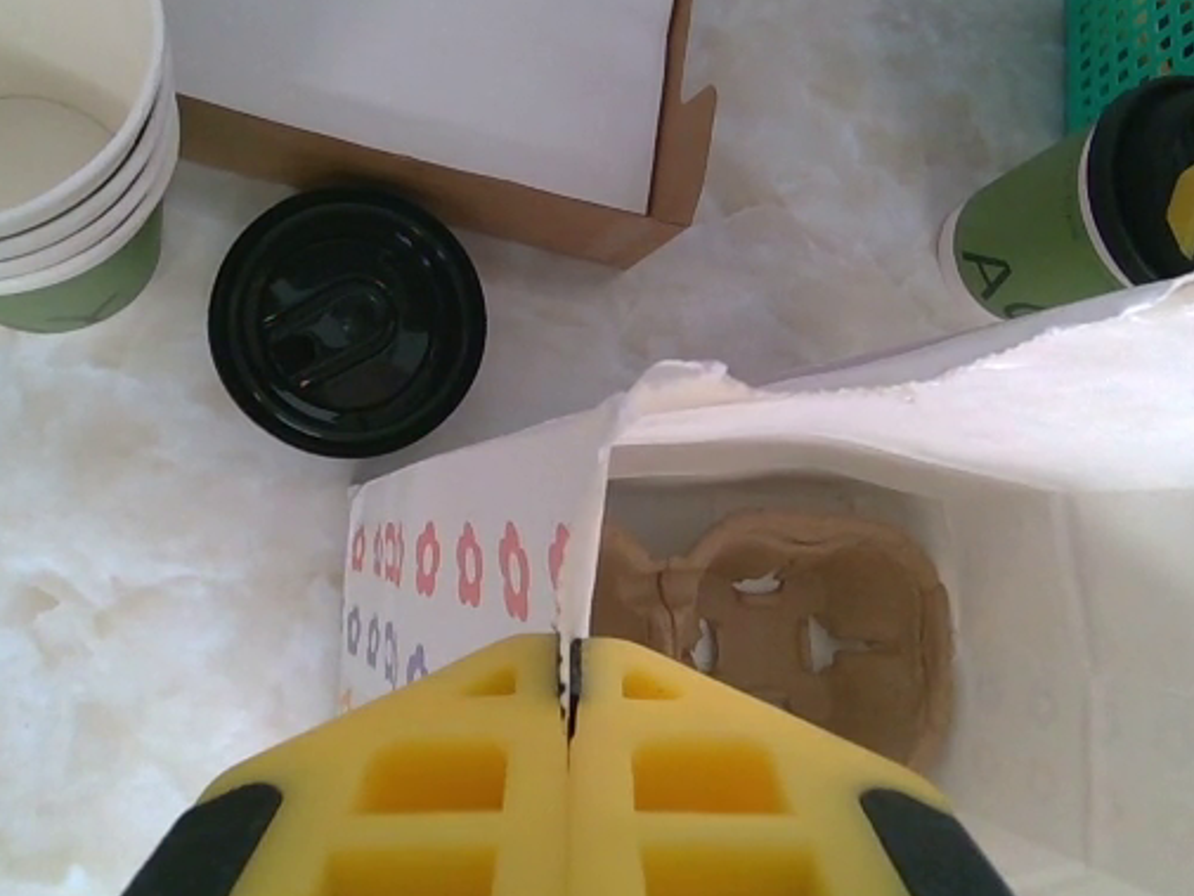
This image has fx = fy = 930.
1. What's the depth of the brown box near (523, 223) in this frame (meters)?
Maybe 0.348 m.
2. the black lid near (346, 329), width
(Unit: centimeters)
8.8 cm wide.
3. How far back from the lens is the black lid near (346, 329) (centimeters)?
Roughly 32.0 cm.
